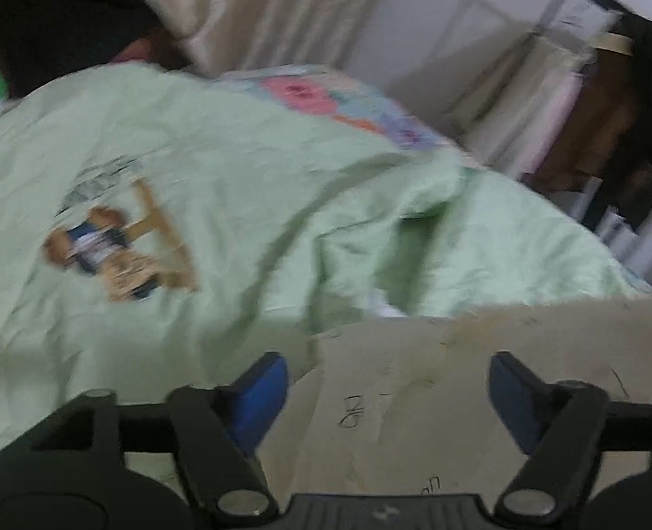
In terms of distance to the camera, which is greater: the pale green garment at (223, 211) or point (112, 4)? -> point (112, 4)
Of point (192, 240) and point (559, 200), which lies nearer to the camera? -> point (192, 240)
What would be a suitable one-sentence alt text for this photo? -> A dark gripper with blue-padded jaws faces a rumpled pale green cloth printed with a cartoon bear, with a beige marked sheet in front.
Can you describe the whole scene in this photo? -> A large, wrinkled pale green cloth with a teddy bear print fills much of the view, with a colourful patterned fabric behind it. A beige sheet with handwritten black marks lies in front, near the open jaws of a dark gripper. Light and dark fabrics hang in the blurry background at the upper right.
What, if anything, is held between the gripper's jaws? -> Nothing; the jaws are open
